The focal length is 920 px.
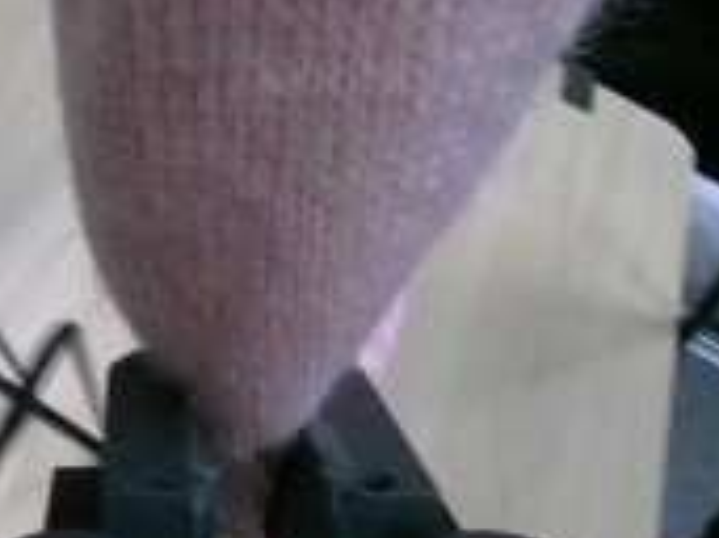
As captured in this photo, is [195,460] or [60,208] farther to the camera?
[60,208]

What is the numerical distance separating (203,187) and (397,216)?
0.02m

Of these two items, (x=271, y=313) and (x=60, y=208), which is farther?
(x=60, y=208)

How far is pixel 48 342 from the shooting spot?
346 millimetres

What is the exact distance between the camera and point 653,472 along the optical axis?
1.477 ft

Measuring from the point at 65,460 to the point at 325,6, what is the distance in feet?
0.95

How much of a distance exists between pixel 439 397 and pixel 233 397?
1.112 feet

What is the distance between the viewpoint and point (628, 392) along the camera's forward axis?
478mm

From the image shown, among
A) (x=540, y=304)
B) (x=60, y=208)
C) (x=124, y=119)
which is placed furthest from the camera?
(x=540, y=304)

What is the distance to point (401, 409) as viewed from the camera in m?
0.41

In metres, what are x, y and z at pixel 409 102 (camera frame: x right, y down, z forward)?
(0.003, -0.012, 0.070)

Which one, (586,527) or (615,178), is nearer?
(586,527)

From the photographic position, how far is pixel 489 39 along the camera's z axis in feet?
0.23

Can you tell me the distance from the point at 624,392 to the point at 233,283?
1.390 feet

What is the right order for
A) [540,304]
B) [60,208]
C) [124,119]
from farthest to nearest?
1. [540,304]
2. [60,208]
3. [124,119]

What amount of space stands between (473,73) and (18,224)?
34.3cm

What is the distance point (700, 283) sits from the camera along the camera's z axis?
1647 mm

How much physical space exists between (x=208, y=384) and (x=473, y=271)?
1.326 feet

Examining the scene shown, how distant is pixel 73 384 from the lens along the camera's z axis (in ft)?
1.12

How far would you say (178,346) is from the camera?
8.7 cm

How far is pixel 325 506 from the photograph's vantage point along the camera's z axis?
0.08m

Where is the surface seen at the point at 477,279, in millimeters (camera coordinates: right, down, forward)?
(55, 6, 485)

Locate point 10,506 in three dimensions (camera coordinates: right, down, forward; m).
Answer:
(-0.120, 0.082, 0.296)
